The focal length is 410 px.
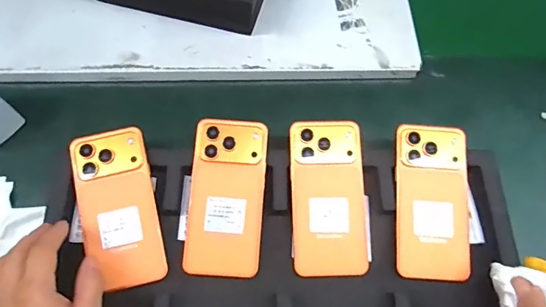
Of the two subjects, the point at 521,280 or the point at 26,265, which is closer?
the point at 26,265

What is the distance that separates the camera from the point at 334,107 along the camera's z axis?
1.686 ft

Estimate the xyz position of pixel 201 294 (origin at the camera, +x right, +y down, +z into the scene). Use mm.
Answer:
(-71, 141, 409)

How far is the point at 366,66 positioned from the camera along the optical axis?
1.700 ft

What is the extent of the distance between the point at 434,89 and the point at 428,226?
0.643 feet

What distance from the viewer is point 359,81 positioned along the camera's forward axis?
0.53m

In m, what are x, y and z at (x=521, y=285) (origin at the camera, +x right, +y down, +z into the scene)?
(0.225, 0.120, 0.373)

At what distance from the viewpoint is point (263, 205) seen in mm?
432

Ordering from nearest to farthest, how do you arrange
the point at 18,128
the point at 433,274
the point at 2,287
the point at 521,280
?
the point at 2,287 < the point at 521,280 < the point at 433,274 < the point at 18,128

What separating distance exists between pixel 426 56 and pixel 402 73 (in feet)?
0.21

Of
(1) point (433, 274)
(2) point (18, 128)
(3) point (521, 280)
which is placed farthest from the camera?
(2) point (18, 128)

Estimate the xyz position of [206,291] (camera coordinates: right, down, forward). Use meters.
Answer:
(-0.066, 0.137, 0.410)

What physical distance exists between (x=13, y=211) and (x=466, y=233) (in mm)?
480

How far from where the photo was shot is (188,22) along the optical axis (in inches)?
21.15

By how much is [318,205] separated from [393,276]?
0.341 feet

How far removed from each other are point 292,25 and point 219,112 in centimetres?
15.3

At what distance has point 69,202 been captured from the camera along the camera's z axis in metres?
0.43

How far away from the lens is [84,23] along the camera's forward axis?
54.8 centimetres

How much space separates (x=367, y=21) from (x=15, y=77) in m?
0.44

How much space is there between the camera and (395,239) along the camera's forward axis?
0.43m

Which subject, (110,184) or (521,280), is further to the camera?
(110,184)

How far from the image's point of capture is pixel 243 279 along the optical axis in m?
0.42

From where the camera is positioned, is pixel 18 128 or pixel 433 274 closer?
pixel 433 274
